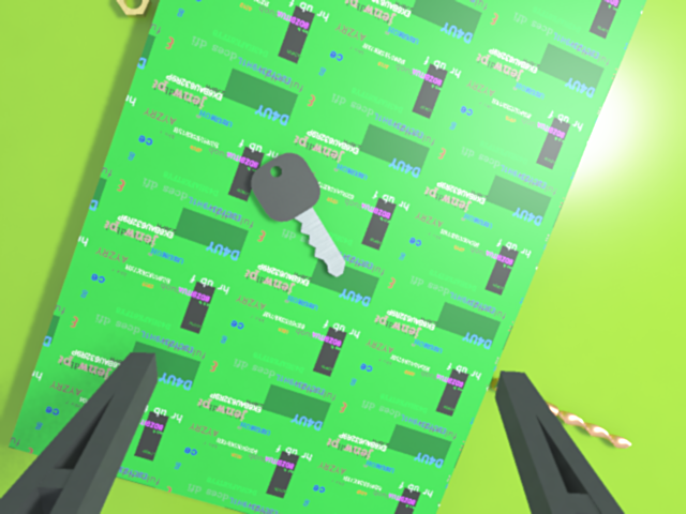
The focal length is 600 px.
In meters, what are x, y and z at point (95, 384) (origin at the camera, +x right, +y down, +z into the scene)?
(-0.089, 0.046, 0.217)

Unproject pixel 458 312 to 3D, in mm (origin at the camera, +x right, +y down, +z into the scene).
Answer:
(44, 21, 230)

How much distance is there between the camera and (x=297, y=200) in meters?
0.214

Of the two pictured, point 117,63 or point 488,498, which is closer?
point 117,63

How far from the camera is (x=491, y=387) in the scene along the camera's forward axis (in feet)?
0.822

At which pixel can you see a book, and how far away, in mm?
(403, 200), 222 mm

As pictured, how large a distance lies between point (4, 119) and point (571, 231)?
218 millimetres

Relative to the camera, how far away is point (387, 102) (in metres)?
0.216

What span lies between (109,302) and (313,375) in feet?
0.255

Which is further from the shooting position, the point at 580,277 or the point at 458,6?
the point at 580,277

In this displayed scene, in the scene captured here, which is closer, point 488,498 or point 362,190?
point 362,190

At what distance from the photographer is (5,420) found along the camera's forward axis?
22.8 centimetres

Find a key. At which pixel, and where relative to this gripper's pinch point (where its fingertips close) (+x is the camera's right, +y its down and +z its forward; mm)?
(296, 202), offset (-14, -41, 103)

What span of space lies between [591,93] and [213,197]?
0.473ft

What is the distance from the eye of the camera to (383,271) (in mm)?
224

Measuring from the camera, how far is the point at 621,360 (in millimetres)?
256

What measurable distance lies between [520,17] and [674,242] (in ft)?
0.376

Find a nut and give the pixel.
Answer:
(136,12)

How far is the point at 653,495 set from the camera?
0.268m

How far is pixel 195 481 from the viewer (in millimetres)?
226
